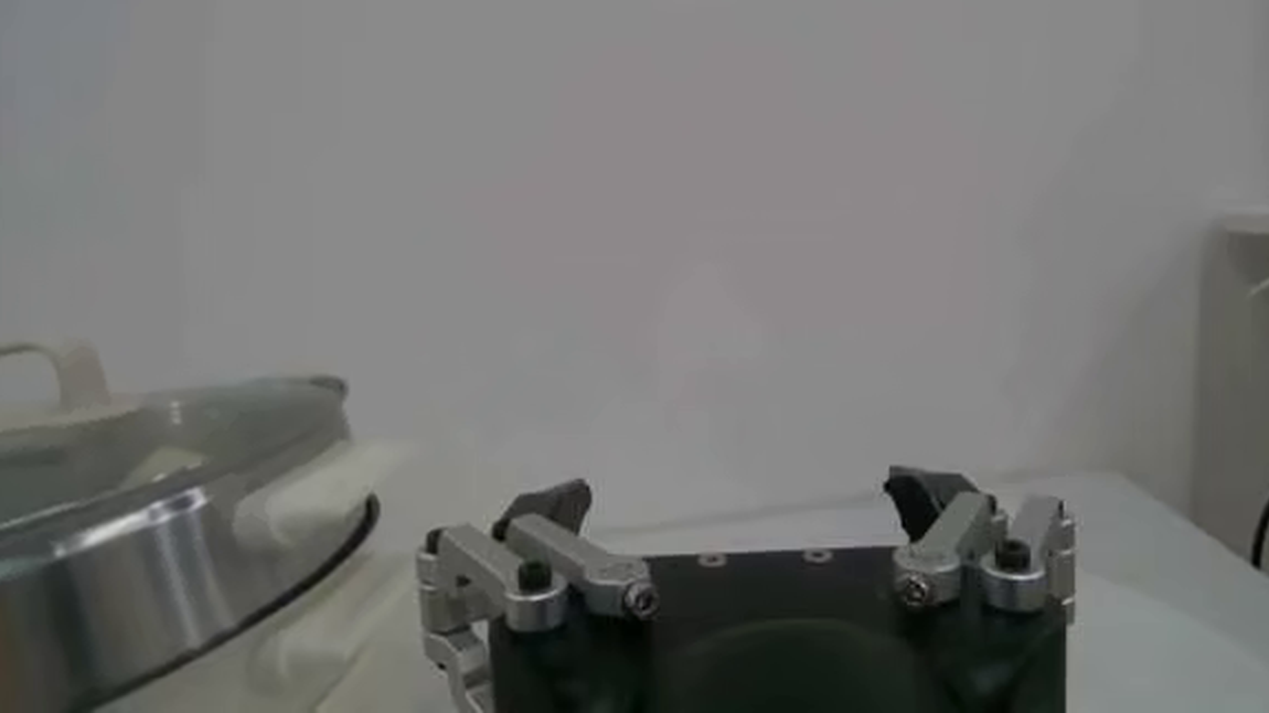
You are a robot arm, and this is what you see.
**Question:** Guess the length of the white handle at [321, 493].
**Answer:** 9.0 centimetres

**Question:** If I'm looking through this camera, how far away is the white handle at [321, 493]?
**Answer:** 33.0 centimetres

